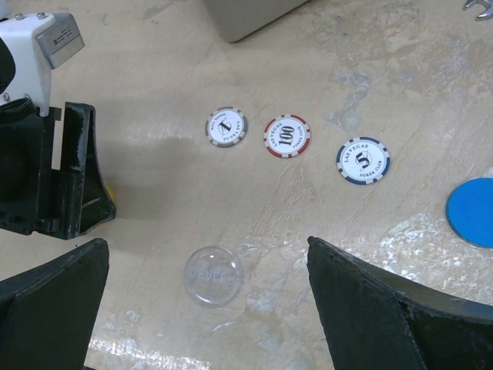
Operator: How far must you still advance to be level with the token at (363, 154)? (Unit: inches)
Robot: I'd say 4.9 in.
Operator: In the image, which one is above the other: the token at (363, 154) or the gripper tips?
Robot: In the image, the token at (363, 154) is above the gripper tips.
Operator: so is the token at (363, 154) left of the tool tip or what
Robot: nope
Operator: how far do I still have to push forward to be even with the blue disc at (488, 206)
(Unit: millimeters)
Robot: 70 mm in the pointing direction.
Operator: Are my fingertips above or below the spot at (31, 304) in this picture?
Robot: In the picture, the fingertips are above the spot at (31, 304).
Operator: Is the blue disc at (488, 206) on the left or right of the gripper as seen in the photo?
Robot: Should be right.
